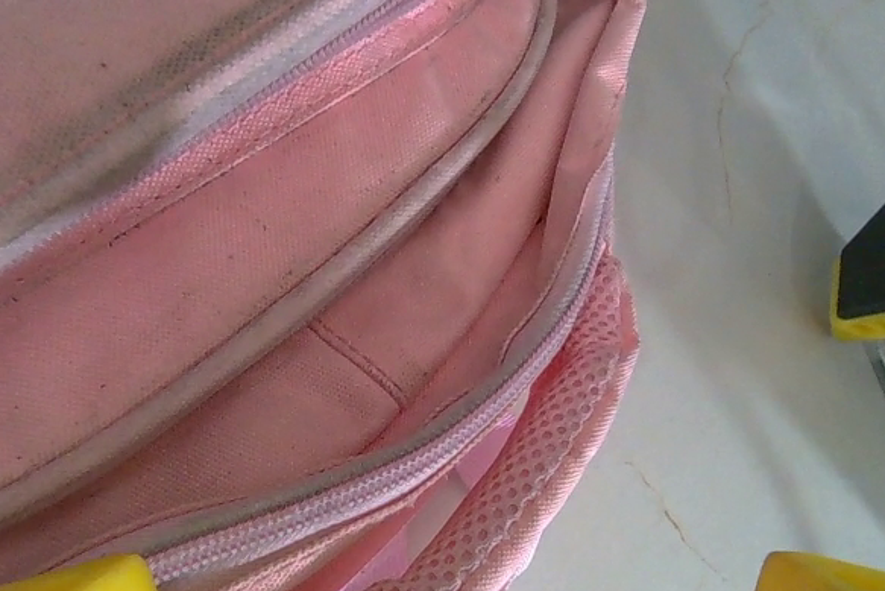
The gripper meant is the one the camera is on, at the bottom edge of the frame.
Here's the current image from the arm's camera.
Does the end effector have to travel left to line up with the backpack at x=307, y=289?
Yes
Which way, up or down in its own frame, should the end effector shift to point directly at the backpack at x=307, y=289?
It's up in the gripper's frame.
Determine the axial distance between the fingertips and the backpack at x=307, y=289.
4.2 centimeters in the pointing direction.
